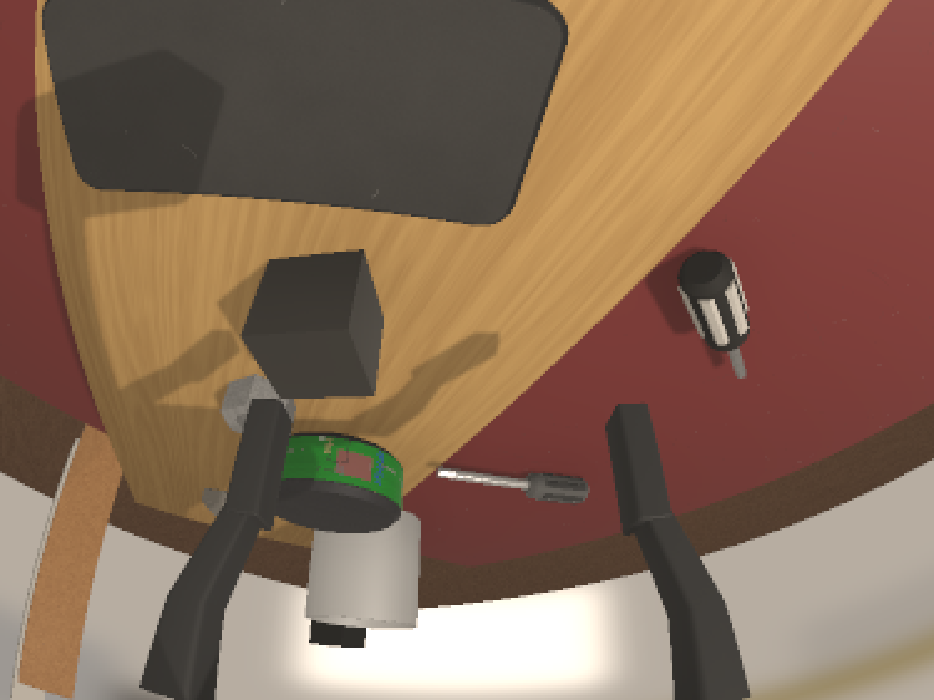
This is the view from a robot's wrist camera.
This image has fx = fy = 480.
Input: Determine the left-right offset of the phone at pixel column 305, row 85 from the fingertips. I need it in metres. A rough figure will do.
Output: Left 0.04 metres.
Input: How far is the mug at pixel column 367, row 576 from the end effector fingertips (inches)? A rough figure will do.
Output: 9 inches.
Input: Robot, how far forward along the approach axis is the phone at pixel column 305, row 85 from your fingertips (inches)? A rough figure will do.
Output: 2 inches.
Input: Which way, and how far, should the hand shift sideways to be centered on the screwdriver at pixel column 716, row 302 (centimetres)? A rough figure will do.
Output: Right 9 centimetres.
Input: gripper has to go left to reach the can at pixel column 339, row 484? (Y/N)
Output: Y.
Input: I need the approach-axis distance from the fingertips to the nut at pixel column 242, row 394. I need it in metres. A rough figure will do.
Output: 0.04 metres.
